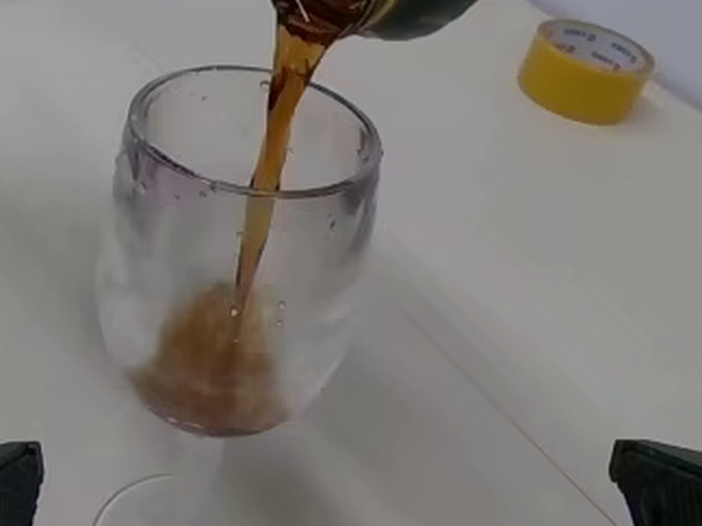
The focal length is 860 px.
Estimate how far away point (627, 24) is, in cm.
70.1
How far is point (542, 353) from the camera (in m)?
0.436
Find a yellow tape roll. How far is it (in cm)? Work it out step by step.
Location: (586, 72)
Edges: (532, 48), (639, 96)
Size in pixels = √((639 − 532)² + (96 − 48)²) = 117 px
Physical size ≈ 8.2 cm
Distance from the camera = focal length × physical size ÷ size in pixels = 860 × 8.2 ÷ 117 = 60.3 cm
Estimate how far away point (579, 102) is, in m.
0.600
